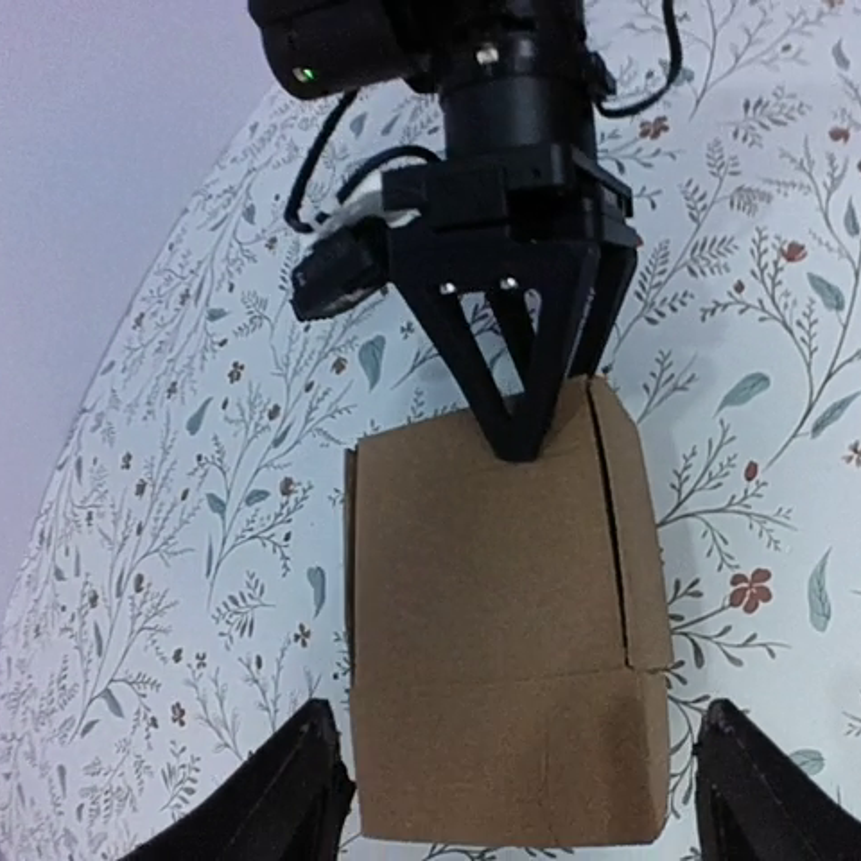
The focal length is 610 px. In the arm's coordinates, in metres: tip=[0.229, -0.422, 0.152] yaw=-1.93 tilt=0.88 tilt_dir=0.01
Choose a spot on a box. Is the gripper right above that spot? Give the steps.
Box: at (508, 626)
Spot straight below the gripper: (637, 693)
Offset right in the image ≈ -0.043 m
Offset up in the image ≈ 0.022 m
Image right, in the arm's axes = (cos(yaw), sin(yaw)) = (cos(-1.93), sin(-1.93)) = (-0.352, -0.936)
Image up, in the arm's axes = (-sin(yaw), cos(yaw)) = (0.936, -0.352)
Move = offset right * image right + offset up * image up = -0.043 * (-0.352, -0.936) + 0.022 * (0.936, -0.352) = (0.036, 0.033) m
Goal = tip + move = (0.229, -0.422) + (0.036, 0.033) = (0.265, -0.389) m
Distance to move = sqrt(0.036^2 + 0.033^2) = 0.049 m
Lined up (within 0.02 m)? 0.049 >= 0.02, so no
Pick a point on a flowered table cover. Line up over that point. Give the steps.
Flowered table cover: at (851, 357)
Spot straight below the gripper: (637, 693)
Offset right in the image ≈ 0.089 m
Offset up in the image ≈ 0.124 m
Image right, in the arm's axes = (cos(yaw), sin(yaw)) = (cos(-1.93), sin(-1.93)) = (-0.352, -0.936)
Image up, in the arm's axes = (-sin(yaw), cos(yaw)) = (0.936, -0.352)
Move = offset right * image right + offset up * image up = 0.089 * (-0.352, -0.936) + 0.124 * (0.936, -0.352) = (0.085, -0.127) m
Goal = tip + move = (0.229, -0.422) + (0.085, -0.127) = (0.314, -0.549) m
Distance to move = sqrt(0.085^2 + (-0.127)^2) = 0.153 m
Lined up before the move (within 0.02 m)? 0.153 >= 0.02, so no
